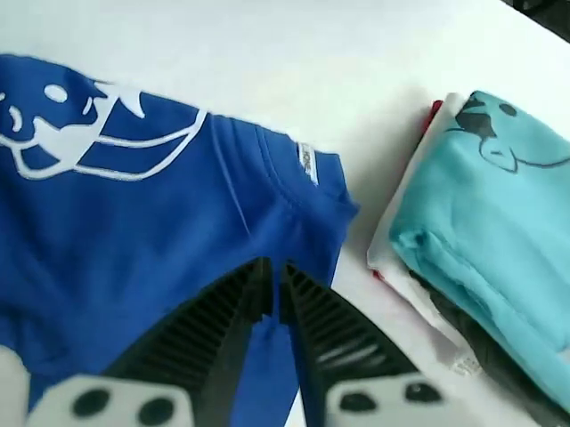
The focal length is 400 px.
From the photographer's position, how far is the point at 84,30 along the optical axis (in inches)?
9.79

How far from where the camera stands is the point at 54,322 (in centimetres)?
19.5

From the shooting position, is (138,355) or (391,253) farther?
(391,253)

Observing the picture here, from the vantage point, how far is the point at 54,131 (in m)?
0.222

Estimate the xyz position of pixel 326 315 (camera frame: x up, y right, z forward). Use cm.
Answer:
(-2.7, 0.9, 10.5)

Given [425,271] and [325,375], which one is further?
[425,271]

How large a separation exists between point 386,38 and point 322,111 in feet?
0.288

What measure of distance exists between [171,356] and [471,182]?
0.168m

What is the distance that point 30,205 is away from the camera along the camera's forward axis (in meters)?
0.207

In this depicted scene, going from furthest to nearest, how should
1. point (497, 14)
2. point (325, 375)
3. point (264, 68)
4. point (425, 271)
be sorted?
point (497, 14)
point (264, 68)
point (425, 271)
point (325, 375)

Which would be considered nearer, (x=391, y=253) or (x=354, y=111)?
(x=391, y=253)

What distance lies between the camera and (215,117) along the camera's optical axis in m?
0.250

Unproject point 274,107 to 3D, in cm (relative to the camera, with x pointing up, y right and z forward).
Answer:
(7.1, -1.3, 26.8)

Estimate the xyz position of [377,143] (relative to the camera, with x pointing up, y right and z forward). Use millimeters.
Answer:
(49, 58, 281)

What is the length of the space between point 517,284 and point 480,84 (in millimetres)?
200

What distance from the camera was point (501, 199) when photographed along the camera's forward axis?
201 millimetres

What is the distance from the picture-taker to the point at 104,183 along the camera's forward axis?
8.71 inches

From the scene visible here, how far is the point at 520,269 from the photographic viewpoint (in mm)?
184

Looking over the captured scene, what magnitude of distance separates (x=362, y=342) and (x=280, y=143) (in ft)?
0.578

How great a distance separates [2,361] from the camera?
194 mm

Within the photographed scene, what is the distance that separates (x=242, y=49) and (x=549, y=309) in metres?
0.235

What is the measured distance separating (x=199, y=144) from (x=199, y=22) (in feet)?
0.299

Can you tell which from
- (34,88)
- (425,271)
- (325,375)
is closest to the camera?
(325,375)
